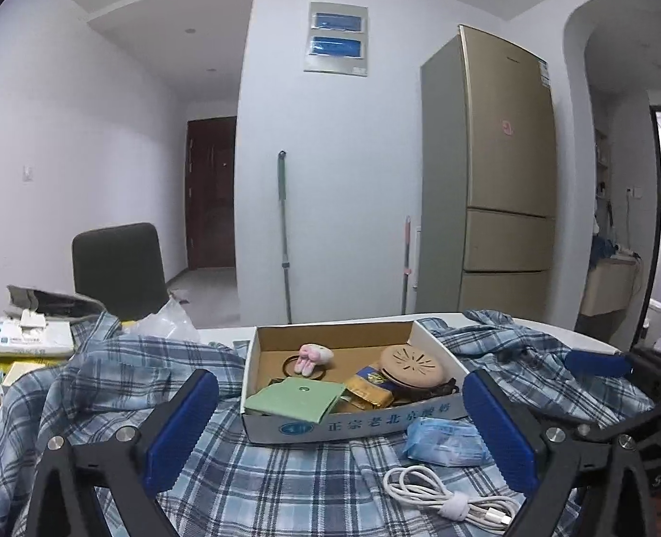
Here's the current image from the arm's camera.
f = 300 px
the spot at pixel 157,164 camera range:
2788mm.
the fridge at pixel 505,173 depth from viewpoint:
992mm.
lens-to-dark chair at pixel 119,269 distance:
830mm.
spatial distance the blue tissue pack at pixel 447,442 to the mop handle at pixel 284,236:
1289mm.
the green pouch at pixel 294,396 or the round tan vented disc at pixel 411,365 in front:
The green pouch.
viewer distance to the mop handle at pixel 284,236:
1421mm.
